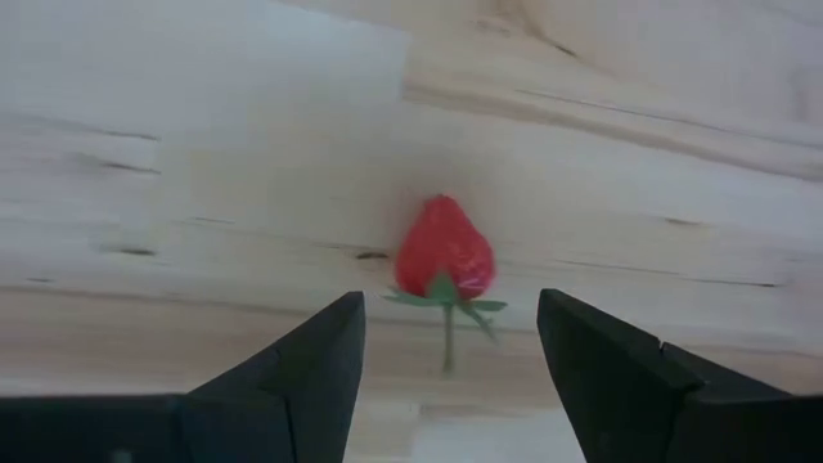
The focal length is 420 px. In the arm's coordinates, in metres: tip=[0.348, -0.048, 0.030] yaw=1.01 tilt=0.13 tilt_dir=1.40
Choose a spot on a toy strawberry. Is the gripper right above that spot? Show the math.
Toy strawberry: pixel (443, 251)
Where the gripper would land: (445, 287)
Error right in the picture ≈ -0.001 m
Error up in the picture ≈ 0.009 m
Picture right, in the arm's axes = (cos(yaw), sin(yaw)) = (cos(1.01), sin(1.01)) = (0.532, 0.847)
Picture up, in the arm's axes = (-sin(yaw), cos(yaw)) = (-0.847, 0.532)
Move = error right × picture right + error up × picture up = -0.001 × (0.532, 0.847) + 0.009 × (-0.847, 0.532) = (-0.008, 0.004) m
New position = tip + move = (0.348, -0.048) + (-0.008, 0.004) = (0.340, -0.044) m
Length of the move = √((-0.008)² + 0.004²) = 0.009 m
Lined up (within 0.02 m)? 0.009 < 0.02, so yes
